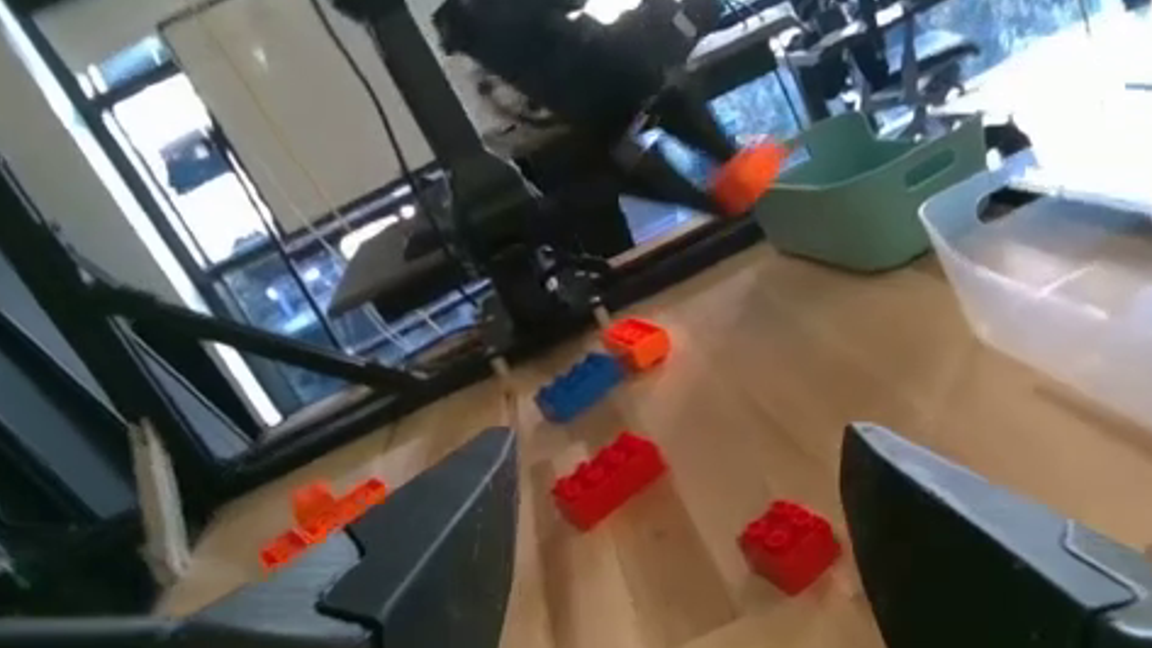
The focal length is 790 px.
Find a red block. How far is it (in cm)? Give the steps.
Position in the image: (624, 468)
Edge pixels: (561, 513), (654, 446)
Span in pixels = sqrt((654 - 561)^2 + (513 - 446)^2) = 115 px
Real span: about 6.6 cm
Depth = focal length * real span / span in pixels = 790 * 6.6 / 115 = 45.3 cm
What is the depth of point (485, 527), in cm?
8.7
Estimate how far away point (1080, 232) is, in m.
0.497
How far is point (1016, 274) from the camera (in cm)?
48.6
